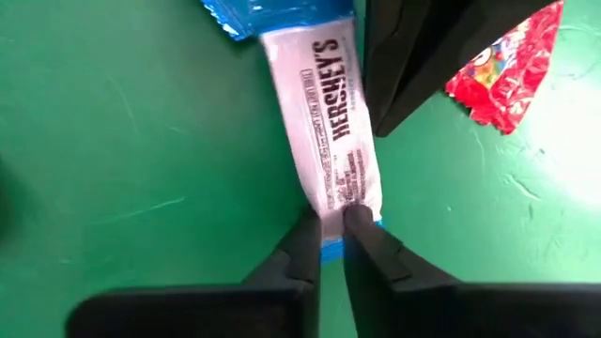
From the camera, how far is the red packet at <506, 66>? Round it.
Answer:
Around 12 cm.
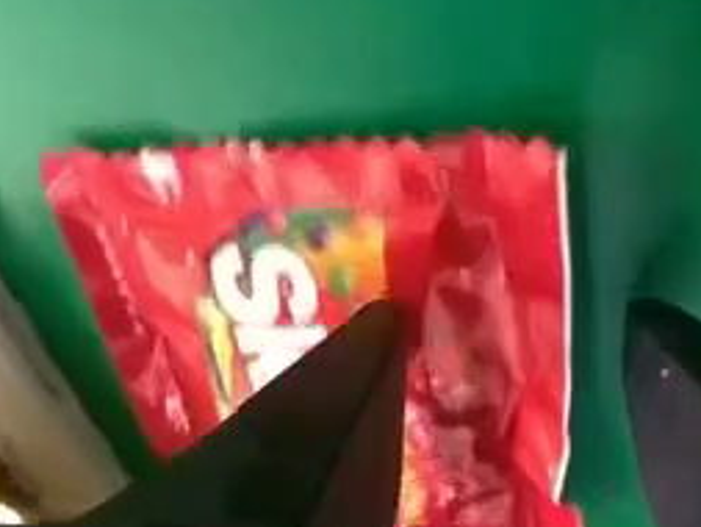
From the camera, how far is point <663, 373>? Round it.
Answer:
Around 9 cm.
